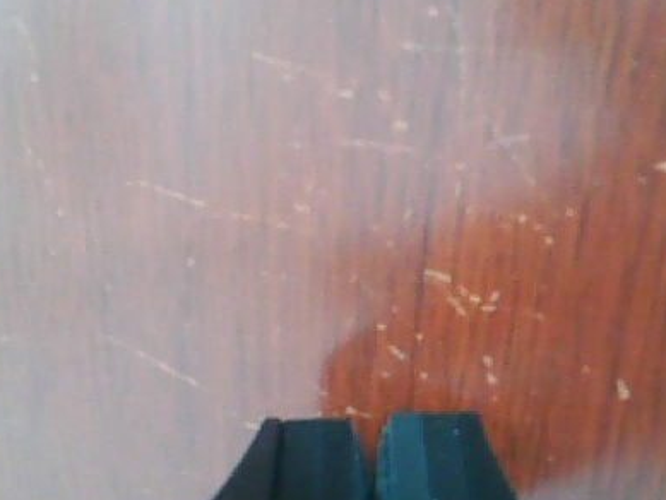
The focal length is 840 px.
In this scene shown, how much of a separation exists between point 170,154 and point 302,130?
0.066 feet

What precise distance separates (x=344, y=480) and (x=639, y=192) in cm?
5.0

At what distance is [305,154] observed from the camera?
114 millimetres

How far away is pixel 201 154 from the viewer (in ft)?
0.389

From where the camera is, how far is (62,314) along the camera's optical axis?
0.134 m

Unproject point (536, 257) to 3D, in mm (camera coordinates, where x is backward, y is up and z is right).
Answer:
(-111, -1, 27)

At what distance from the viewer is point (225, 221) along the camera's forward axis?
0.121 m

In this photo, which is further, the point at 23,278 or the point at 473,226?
the point at 23,278

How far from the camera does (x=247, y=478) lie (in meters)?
0.093

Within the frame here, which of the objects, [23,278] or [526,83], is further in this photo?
[23,278]

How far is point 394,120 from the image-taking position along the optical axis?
0.359 feet

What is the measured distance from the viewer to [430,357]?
0.391ft

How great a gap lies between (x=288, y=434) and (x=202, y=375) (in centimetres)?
3.3

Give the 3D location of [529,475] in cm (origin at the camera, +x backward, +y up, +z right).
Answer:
(-11.9, -3.2, 2.8)

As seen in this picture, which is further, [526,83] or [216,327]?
[216,327]

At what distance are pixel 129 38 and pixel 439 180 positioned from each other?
1.81 inches

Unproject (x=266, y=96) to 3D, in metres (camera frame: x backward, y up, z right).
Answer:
(-0.113, 0.020, -0.009)

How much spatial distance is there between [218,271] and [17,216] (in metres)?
0.033

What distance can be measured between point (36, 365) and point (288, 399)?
0.139ft

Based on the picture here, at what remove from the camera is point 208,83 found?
115mm

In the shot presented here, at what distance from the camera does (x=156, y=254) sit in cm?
12.5
